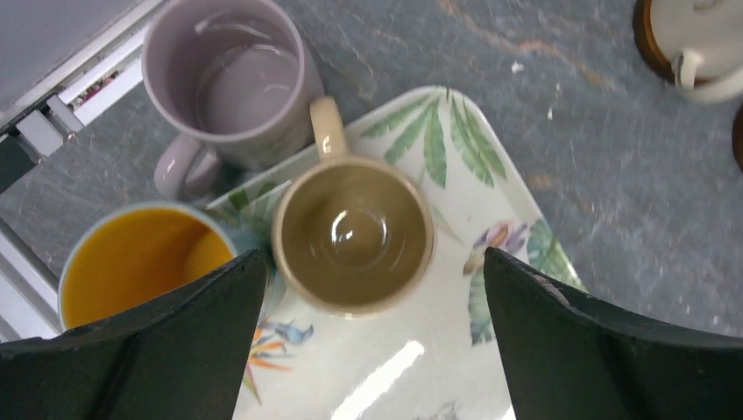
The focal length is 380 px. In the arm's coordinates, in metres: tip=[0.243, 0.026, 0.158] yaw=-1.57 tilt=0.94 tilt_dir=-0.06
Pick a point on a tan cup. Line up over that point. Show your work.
Tan cup: pixel (351, 240)
Going straight down, the gripper lands at: (359, 246)
Offset right in the image ≈ -0.006 m
Offset up in the image ≈ 0.005 m
Image right, in the arm's axes = (cos(yaw), sin(yaw)) = (cos(-1.57), sin(-1.57)) = (0.001, -1.000)
Image up, in the arm's axes = (-sin(yaw), cos(yaw)) = (1.000, 0.001)
Move = offset right × image right + offset up × image up = -0.006 × (0.001, -1.000) + 0.005 × (1.000, 0.001) = (0.005, 0.006) m
Target = tip + move = (0.243, 0.026) + (0.005, 0.006) = (0.248, 0.032) m
Distance to move = √(0.005² + 0.006²) = 0.008 m
Lined up before moving (within 0.02 m)? 0.008 < 0.02, so yes
